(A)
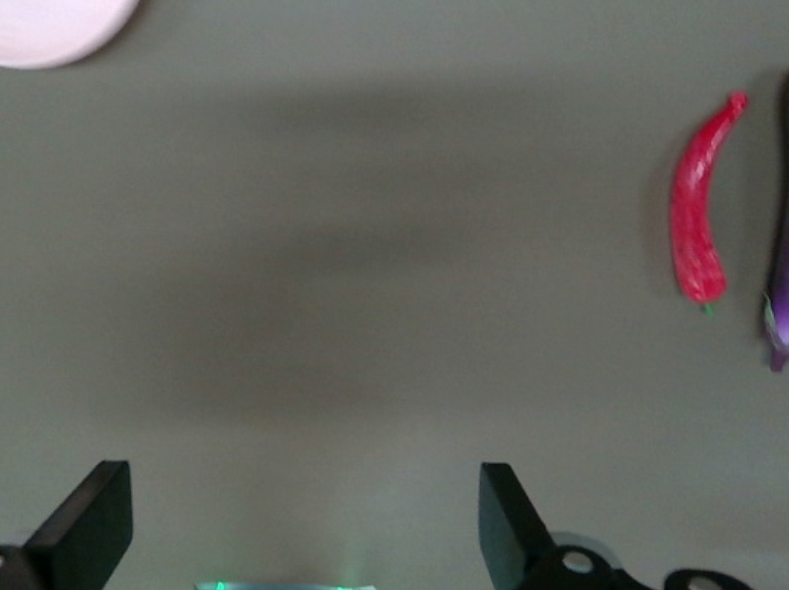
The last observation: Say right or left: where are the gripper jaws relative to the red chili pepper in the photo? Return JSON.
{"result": "left"}
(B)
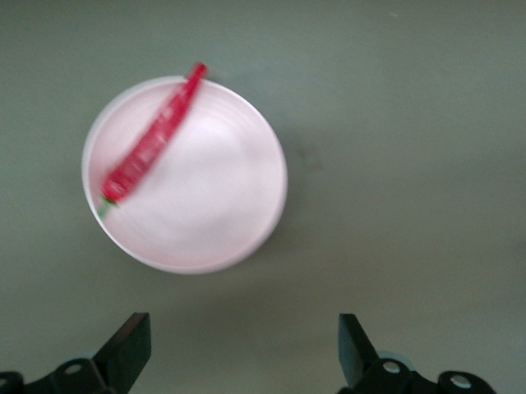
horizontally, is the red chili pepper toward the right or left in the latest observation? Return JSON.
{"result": "left"}
